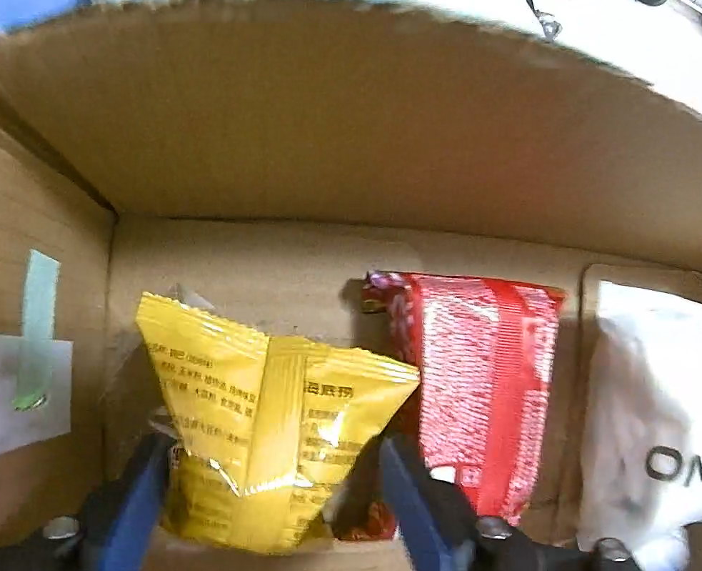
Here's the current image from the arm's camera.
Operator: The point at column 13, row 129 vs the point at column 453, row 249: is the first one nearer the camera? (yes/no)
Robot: yes
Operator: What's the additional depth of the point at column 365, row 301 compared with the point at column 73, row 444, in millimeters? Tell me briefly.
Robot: 47 mm behind.
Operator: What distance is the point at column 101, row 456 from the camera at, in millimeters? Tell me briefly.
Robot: Somewhere near 133 mm.
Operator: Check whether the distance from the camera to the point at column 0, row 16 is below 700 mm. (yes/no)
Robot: yes
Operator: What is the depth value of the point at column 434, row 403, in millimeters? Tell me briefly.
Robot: Roughly 131 mm from the viewpoint.
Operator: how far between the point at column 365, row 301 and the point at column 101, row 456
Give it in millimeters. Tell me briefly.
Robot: Somewhere around 114 mm.
